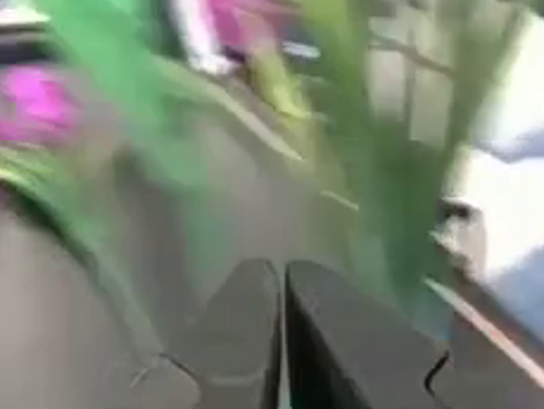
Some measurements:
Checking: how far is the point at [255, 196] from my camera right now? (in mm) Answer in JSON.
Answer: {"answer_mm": 520}
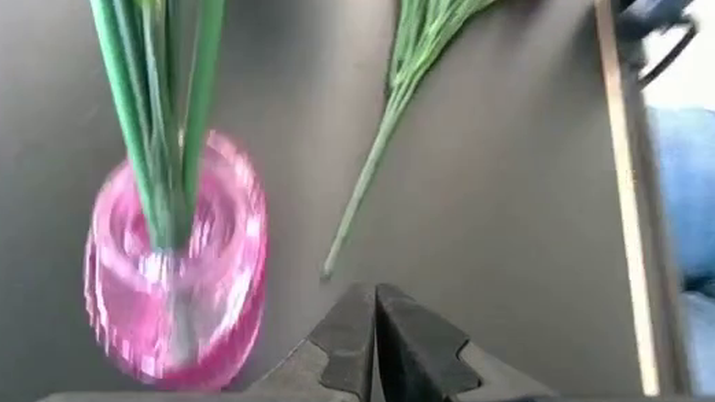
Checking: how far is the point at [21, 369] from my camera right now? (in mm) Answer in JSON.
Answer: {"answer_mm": 140}
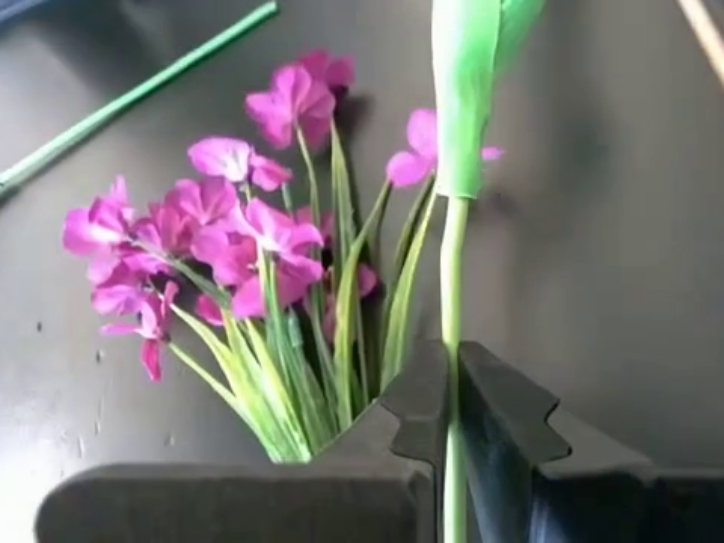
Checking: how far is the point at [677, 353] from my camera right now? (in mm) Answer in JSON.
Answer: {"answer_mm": 146}
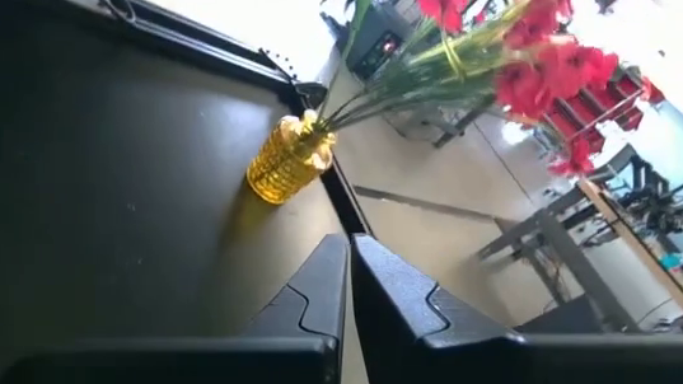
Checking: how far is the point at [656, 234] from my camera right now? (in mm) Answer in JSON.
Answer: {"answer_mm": 2749}
